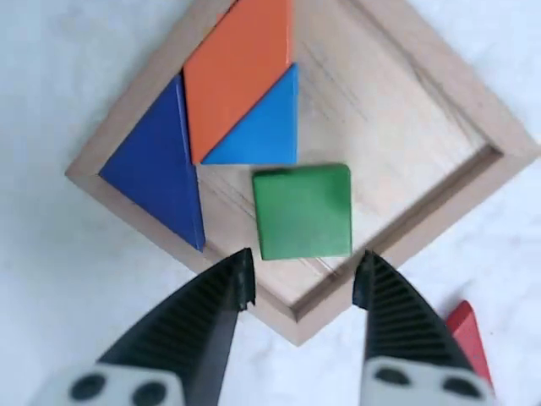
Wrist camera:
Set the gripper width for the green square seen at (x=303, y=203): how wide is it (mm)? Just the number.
35

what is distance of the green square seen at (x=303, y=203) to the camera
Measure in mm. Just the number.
143

